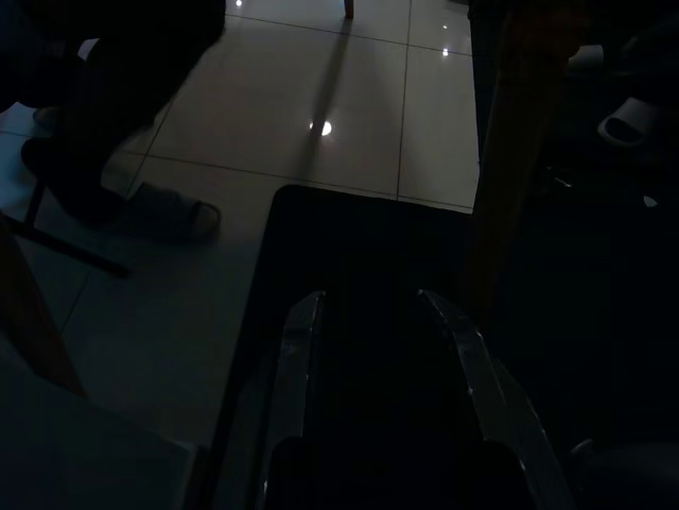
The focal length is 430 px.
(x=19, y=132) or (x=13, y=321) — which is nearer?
(x=13, y=321)

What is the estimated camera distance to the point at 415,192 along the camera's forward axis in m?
0.991

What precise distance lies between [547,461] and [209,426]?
715mm

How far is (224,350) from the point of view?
2.506 feet

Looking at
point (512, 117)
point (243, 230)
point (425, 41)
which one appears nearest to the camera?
point (512, 117)

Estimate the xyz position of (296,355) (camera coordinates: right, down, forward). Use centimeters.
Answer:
(-0.9, 2.0, 8.3)

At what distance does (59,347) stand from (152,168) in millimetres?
543

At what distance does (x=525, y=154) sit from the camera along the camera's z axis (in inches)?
15.30

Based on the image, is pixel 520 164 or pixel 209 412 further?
pixel 209 412

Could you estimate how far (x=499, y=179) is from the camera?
0.413 m

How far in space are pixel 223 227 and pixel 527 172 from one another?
2.133ft

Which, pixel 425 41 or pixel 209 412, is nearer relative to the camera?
pixel 209 412

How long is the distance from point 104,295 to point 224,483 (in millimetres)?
852

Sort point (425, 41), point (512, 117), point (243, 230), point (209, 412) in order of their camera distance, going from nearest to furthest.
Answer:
point (512, 117)
point (209, 412)
point (243, 230)
point (425, 41)

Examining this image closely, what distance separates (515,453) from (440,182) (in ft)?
3.256

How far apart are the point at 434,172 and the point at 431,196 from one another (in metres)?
0.074

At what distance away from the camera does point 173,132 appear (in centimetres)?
101.5

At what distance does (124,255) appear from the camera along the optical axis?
848 millimetres

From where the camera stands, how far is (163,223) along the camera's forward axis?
0.860 m

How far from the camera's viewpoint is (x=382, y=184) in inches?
39.17

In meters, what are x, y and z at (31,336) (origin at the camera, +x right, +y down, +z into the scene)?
(-0.344, 0.090, 0.465)

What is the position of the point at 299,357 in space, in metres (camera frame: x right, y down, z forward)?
(-0.008, 0.020, 0.083)

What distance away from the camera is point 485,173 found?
1.378 ft
